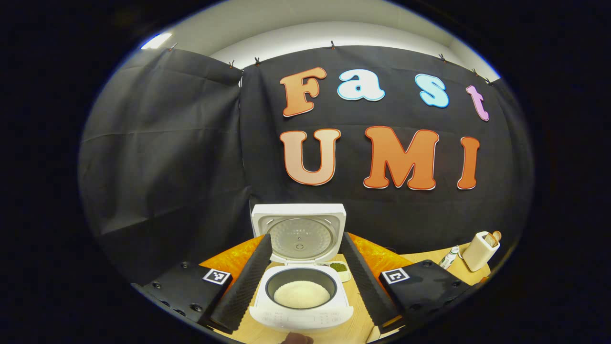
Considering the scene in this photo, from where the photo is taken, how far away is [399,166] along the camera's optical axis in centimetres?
57.1

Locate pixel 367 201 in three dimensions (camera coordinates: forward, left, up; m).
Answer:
(0.657, -0.284, -0.132)

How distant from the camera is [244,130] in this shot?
0.890 meters

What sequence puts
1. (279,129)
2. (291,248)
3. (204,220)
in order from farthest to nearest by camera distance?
(279,129) → (204,220) → (291,248)

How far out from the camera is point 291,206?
342mm

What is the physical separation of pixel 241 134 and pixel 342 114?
64.2cm

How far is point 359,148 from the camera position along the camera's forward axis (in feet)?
2.099

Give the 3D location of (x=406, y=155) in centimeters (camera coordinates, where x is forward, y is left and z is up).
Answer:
(54.9, -43.5, 10.1)

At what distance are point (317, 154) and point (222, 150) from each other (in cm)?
53.2

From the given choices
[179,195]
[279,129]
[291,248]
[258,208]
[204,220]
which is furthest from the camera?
[279,129]

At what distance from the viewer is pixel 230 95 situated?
787 millimetres

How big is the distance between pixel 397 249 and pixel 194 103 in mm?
1373

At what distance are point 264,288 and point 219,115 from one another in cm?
93.8

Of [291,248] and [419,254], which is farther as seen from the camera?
[419,254]

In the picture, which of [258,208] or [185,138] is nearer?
[258,208]

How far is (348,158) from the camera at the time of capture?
2.194 feet

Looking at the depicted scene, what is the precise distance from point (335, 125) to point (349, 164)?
0.704 ft

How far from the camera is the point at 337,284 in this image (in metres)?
0.319

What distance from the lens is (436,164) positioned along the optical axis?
49.4cm

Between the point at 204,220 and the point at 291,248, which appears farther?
the point at 204,220

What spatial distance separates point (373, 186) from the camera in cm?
63.3

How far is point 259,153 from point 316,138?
1.253 feet

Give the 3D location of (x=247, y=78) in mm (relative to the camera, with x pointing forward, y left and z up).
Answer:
(813, 417, 790)
